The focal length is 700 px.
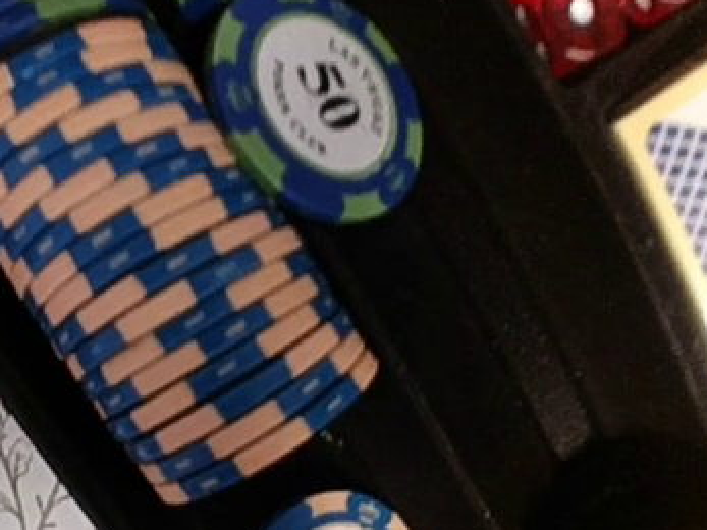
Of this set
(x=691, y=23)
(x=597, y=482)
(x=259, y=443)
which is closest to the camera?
(x=259, y=443)

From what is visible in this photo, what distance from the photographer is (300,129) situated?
0.10 m

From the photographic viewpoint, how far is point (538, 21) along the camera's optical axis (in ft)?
0.34

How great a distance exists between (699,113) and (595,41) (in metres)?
0.02

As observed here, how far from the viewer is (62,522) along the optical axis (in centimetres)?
13.3

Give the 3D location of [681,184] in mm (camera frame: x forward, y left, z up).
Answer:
(105, -54, 13)

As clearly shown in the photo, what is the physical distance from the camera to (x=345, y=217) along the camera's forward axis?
101 millimetres

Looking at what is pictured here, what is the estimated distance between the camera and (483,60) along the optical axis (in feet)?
0.36

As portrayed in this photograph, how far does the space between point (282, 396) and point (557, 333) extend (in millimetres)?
62

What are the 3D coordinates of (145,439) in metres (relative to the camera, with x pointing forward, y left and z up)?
(0.089, 0.028, -0.024)

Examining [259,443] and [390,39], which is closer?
[259,443]

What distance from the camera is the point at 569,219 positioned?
0.11m

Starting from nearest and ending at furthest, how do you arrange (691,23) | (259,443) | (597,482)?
1. (259,443)
2. (691,23)
3. (597,482)

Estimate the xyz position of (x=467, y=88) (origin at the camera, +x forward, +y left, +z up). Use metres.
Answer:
(0.115, -0.020, 0.030)

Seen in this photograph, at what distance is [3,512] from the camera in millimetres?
132

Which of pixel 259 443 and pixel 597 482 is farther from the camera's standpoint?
pixel 597 482

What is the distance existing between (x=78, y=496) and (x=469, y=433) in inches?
2.62

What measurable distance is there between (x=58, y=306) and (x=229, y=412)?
2.7 cm

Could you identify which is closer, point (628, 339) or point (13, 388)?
point (13, 388)

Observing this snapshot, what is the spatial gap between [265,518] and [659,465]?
0.249ft

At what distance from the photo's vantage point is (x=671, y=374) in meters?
0.11

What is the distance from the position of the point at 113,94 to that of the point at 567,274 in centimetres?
8.1

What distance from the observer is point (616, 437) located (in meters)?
0.13
